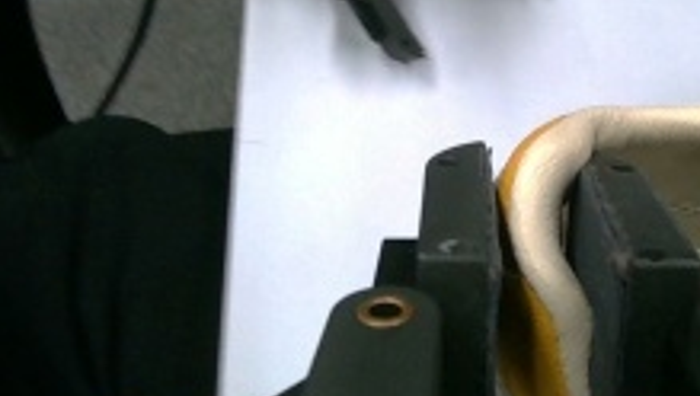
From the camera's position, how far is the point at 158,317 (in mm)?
385

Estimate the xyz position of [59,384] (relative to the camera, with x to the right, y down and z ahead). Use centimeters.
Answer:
(-14.0, 9.1, 37.3)

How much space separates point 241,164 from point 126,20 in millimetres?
1011

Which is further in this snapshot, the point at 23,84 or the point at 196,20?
the point at 196,20

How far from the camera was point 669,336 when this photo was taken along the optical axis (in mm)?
70

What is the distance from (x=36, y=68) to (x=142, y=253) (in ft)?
0.67

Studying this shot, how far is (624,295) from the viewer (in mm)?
70

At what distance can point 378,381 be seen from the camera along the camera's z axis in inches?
2.43

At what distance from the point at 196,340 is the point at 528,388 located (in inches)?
12.62

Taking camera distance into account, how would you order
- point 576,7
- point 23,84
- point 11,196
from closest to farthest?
point 576,7
point 11,196
point 23,84

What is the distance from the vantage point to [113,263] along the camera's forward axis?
389mm

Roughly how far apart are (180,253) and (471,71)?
7.19 inches

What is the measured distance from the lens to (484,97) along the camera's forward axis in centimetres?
32.8

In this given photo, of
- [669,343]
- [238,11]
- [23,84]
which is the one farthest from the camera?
[238,11]

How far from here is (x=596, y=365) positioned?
3.10 inches

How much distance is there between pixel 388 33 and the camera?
320 mm

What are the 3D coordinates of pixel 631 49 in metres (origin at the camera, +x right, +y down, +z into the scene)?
(0.141, -0.074, 0.328)

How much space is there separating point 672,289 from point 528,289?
0.02 m

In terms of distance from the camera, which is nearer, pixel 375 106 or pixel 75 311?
pixel 375 106

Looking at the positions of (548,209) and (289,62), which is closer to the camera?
(548,209)

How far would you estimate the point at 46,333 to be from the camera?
37.5 centimetres

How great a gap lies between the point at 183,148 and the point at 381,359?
369 millimetres

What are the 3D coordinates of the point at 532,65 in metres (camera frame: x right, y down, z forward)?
(0.090, -0.066, 0.333)
